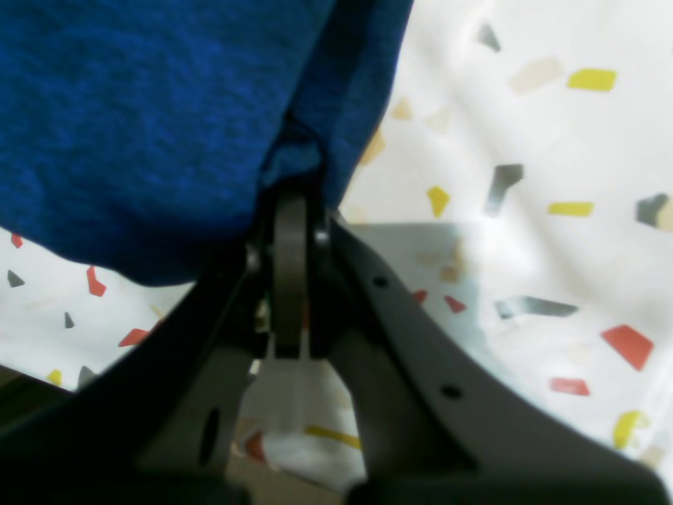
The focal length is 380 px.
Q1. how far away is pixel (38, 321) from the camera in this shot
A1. 14.9 cm

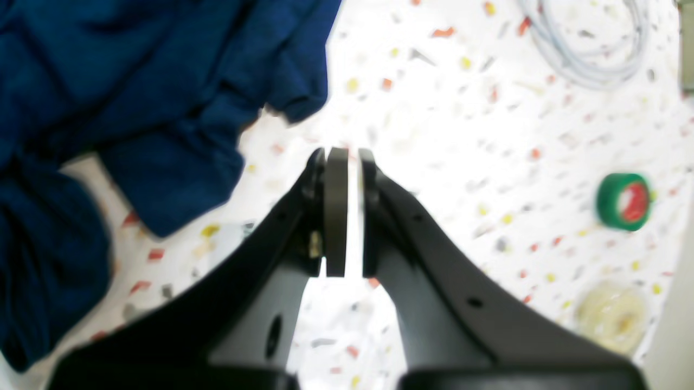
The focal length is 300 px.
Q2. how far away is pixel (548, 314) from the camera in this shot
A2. 26.7 cm

